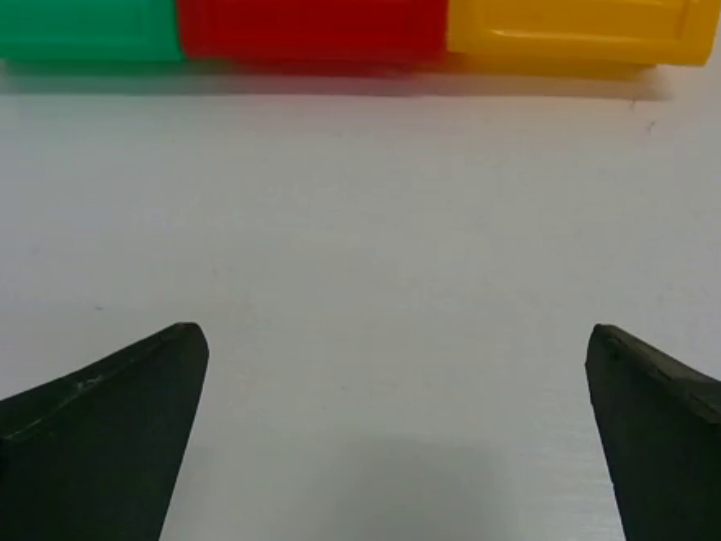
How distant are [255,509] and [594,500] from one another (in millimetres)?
111

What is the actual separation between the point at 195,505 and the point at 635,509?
150 mm

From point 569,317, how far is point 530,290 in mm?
18

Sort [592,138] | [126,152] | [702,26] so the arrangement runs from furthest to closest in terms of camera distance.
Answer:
[126,152], [592,138], [702,26]

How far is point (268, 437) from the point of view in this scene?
0.740ft

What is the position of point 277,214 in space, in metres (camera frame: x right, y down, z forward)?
(-0.035, -0.024, 0.278)

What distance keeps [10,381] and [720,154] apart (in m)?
0.305

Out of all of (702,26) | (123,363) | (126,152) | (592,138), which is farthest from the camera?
(126,152)

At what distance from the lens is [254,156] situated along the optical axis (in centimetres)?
29.7

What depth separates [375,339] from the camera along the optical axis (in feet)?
0.791

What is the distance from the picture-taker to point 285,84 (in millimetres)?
320

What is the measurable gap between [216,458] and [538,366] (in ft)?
0.385

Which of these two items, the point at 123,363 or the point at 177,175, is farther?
the point at 177,175

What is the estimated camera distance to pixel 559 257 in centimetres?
25.1

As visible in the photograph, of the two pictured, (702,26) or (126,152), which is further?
(126,152)

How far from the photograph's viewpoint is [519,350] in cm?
23.2

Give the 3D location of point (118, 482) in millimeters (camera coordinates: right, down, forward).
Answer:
(-42, 37, 114)

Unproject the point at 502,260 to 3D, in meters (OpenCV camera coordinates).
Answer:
(0.057, -0.004, 0.253)

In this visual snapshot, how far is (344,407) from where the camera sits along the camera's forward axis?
22.8 cm

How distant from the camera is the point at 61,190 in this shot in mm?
298

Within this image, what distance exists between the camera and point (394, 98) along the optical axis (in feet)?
1.012

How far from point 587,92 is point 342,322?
0.165 m

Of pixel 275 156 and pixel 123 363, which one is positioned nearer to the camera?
pixel 123 363
